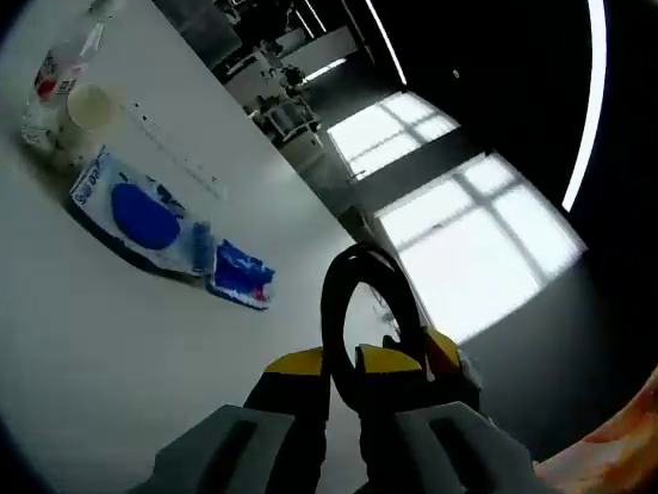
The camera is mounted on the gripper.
(1) Point (312, 370) is how far from the camera? (in m)
Solution: 0.09
(2) What's the distance from my viewpoint to point (546, 223)? (in m)
Solution: 1.88
(3) How far away from the viewer does point (386, 139) sit? (in m)
Solution: 3.51
(4) How far back is point (389, 331) relative to point (178, 141), as seen by the camera? (in m)
Solution: 0.81
(5) What's the z-distance of point (358, 137) from the camera? (in m)
Solution: 3.83
